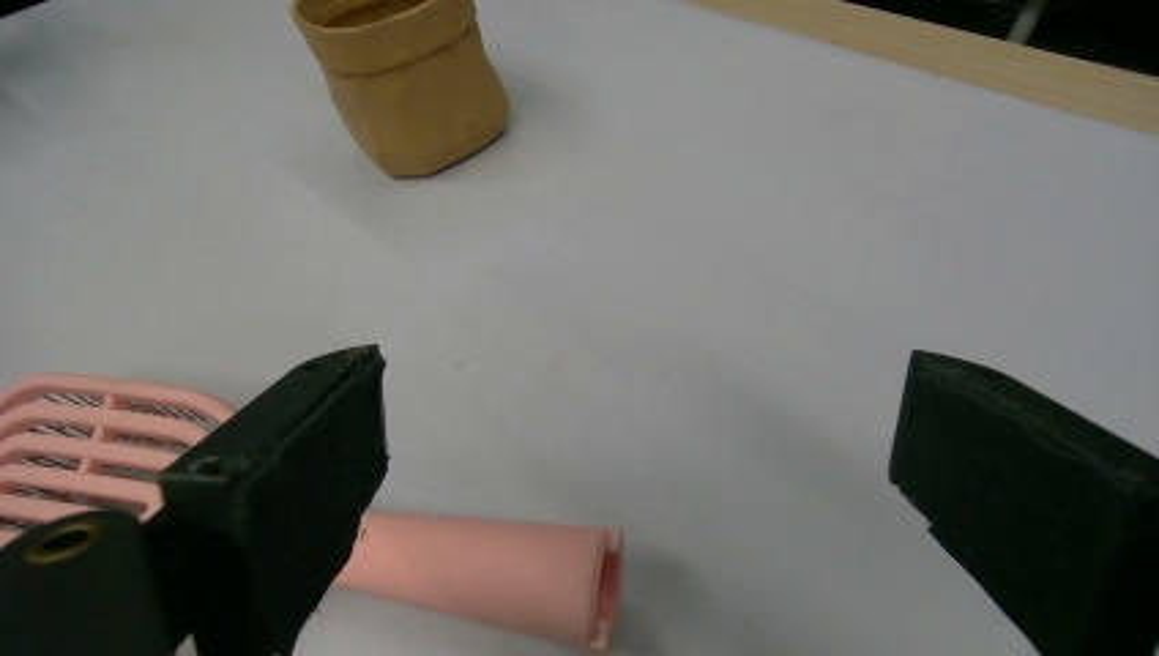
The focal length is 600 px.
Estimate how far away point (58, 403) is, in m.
0.191
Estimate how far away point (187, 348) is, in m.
0.250
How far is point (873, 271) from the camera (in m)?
0.235
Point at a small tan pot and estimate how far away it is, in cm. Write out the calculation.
Location: (411, 77)
Edges: (334, 102), (479, 32)
Size in pixels = √((479 − 334)² + (102 − 32)²) = 161 px
Real size ≈ 7.5 cm
Depth = focal length × real size / size in pixels = 600 × 7.5 / 161 = 28.0 cm
